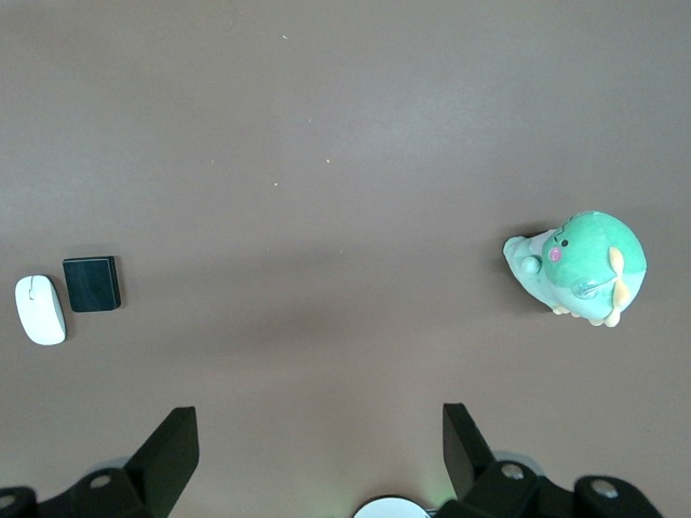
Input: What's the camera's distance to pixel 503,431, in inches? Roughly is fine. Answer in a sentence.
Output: Pixel 503,431 sits 27 inches from the camera.
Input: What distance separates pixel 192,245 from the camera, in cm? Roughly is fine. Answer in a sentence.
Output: The camera is separated from pixel 192,245 by 63 centimetres.
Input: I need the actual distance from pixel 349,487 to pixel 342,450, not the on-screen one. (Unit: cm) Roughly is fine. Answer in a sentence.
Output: Measured point to point, pixel 349,487 and pixel 342,450 are 7 centimetres apart.
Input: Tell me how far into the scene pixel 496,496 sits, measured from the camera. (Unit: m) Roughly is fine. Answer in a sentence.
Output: The camera sees pixel 496,496 at a depth of 0.09 metres.
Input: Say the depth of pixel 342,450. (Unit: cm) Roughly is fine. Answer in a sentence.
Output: Measured from the camera, pixel 342,450 is 69 centimetres away.
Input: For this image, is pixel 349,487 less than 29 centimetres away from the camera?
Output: No
